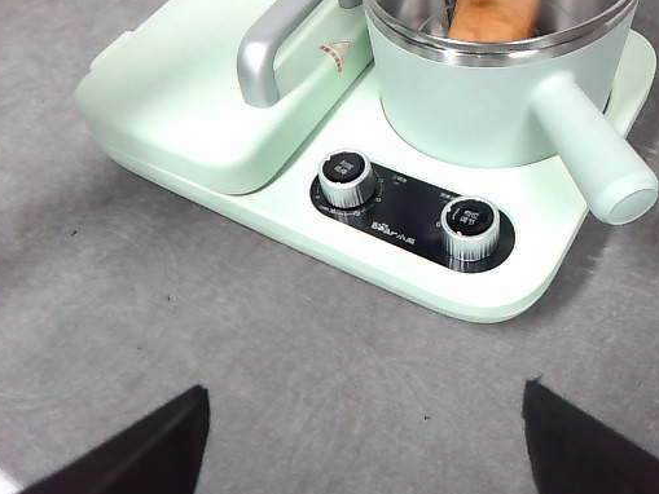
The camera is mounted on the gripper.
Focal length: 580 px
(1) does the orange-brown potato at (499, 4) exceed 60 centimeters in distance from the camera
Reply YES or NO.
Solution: NO.
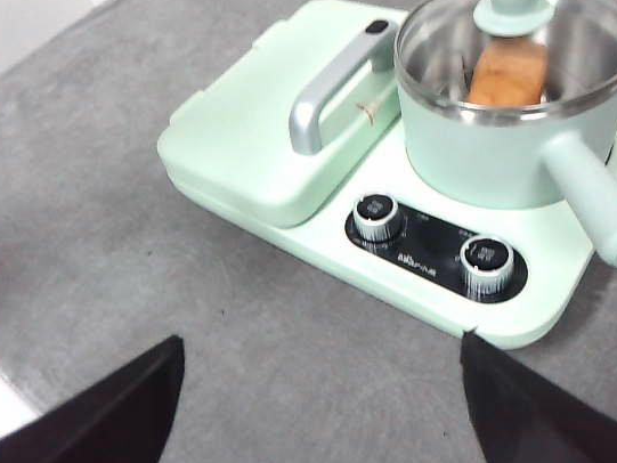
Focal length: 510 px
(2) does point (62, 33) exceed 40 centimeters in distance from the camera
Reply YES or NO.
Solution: YES.
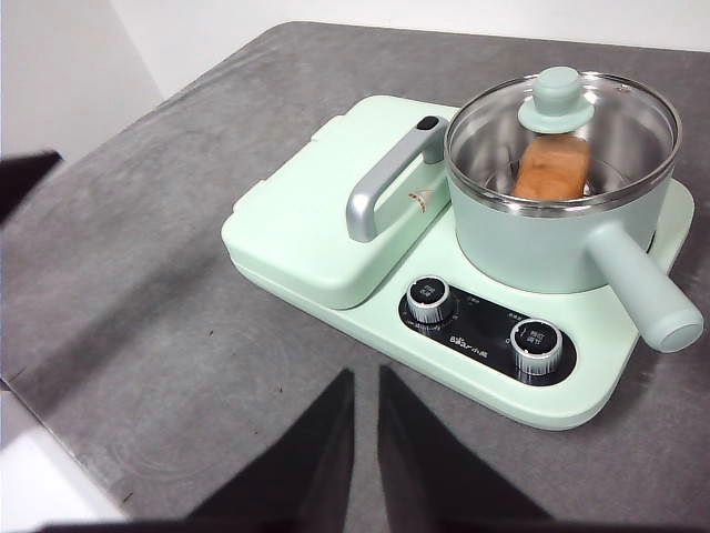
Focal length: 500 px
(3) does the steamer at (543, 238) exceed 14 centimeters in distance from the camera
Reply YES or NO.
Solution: YES.
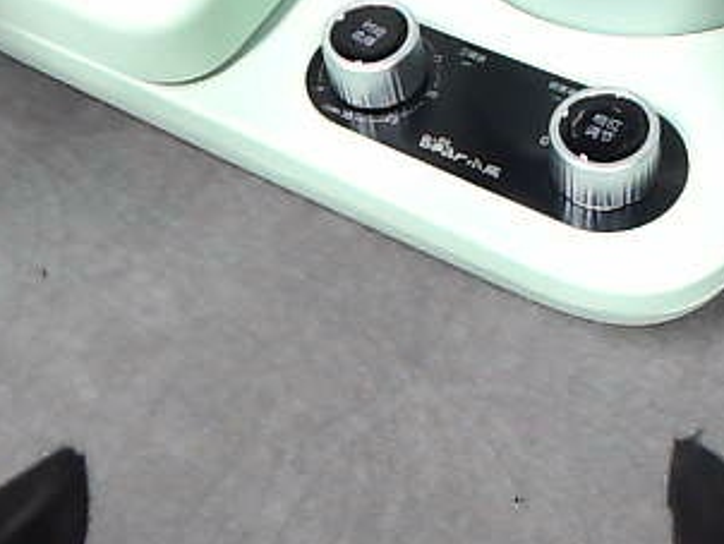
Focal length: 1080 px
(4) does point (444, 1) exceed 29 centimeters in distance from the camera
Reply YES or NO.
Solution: YES.
